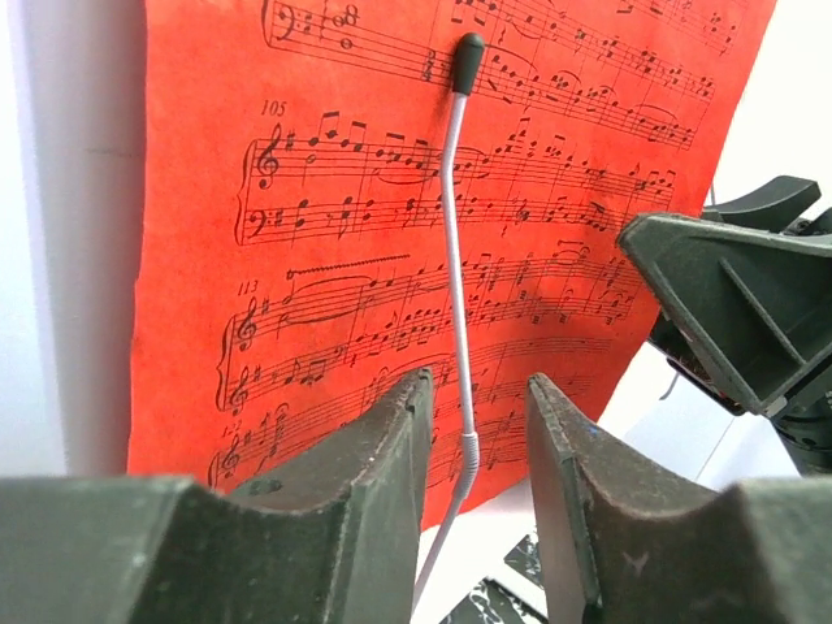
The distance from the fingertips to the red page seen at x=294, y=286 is 5 cm.
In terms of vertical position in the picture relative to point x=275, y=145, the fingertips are further down.
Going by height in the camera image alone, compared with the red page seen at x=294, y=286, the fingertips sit lower.
